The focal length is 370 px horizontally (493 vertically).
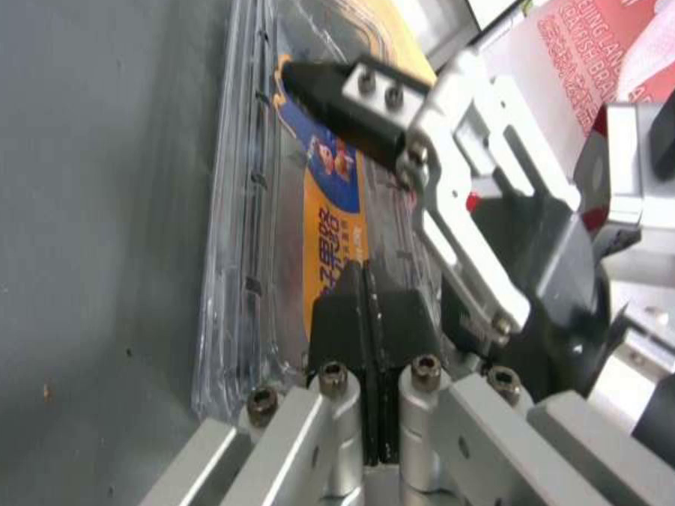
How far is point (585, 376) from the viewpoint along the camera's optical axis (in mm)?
109

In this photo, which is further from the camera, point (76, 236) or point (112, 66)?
point (112, 66)

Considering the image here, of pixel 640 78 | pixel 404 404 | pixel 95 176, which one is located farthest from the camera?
pixel 640 78

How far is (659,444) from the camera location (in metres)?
0.099

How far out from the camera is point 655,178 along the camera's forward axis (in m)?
0.127

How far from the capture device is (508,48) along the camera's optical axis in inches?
11.13

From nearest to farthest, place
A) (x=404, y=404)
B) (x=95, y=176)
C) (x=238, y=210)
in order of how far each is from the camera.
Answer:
(x=404, y=404) < (x=95, y=176) < (x=238, y=210)

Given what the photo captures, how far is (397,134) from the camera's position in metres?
0.101

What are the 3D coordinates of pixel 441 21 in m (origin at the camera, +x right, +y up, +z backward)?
(0.897, 1.494, -3.149)

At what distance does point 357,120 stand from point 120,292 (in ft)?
0.271

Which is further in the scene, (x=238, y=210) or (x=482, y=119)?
(x=238, y=210)

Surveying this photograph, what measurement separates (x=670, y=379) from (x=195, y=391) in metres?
0.141

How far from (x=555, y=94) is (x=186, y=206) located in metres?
0.240

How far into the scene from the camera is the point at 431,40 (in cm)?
326.5

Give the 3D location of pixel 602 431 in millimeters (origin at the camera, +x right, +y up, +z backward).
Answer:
(52, -26, -71)

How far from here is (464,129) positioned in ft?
0.310

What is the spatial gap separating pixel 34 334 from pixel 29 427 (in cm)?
1.7

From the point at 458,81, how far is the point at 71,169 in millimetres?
114

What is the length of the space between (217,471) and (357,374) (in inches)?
1.56

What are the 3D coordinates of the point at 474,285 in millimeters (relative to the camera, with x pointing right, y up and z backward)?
(37, -7, -100)

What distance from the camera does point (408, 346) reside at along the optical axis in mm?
105

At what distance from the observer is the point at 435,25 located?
317.8 centimetres

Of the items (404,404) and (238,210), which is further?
(238,210)
